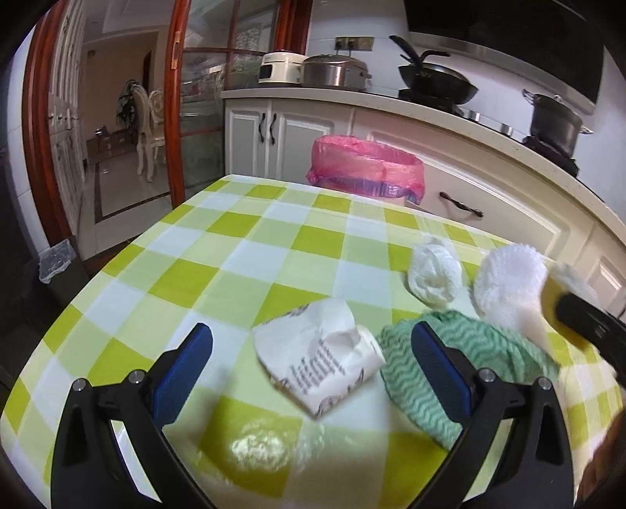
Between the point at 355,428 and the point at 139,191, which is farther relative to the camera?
the point at 139,191

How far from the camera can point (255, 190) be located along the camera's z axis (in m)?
0.394

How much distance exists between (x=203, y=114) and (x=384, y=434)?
1503 millimetres

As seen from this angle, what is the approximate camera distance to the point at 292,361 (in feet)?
0.409

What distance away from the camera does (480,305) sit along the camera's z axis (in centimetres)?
20.8

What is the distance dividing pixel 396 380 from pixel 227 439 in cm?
11.8

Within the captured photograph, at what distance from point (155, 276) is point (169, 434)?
0.521 feet

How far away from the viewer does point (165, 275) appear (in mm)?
213

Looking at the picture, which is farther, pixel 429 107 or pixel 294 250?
pixel 429 107

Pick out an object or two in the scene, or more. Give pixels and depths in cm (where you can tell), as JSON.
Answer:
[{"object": "green-and-white checked cloth", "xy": [243, 250], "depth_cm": 25.9}, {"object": "white foam net", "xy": [508, 285]}, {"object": "crumpled printed paper", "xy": [317, 364], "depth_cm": 12.0}, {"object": "green wavy cloth", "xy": [469, 352]}, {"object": "wadded tissue", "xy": [432, 274], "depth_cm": 20.9}, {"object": "pink-lined bin", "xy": [367, 168], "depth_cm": 40.2}]

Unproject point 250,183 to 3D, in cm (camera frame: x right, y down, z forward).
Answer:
(-11.3, -13.6, 41.8)

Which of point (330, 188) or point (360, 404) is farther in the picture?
point (330, 188)

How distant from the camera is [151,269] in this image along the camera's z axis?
0.710ft

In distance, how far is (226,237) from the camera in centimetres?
27.5

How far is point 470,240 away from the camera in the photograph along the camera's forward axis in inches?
13.78

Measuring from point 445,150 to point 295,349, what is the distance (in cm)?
59.2

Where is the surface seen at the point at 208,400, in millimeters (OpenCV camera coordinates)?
(-68, 94, 129)

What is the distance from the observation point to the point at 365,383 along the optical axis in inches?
6.00
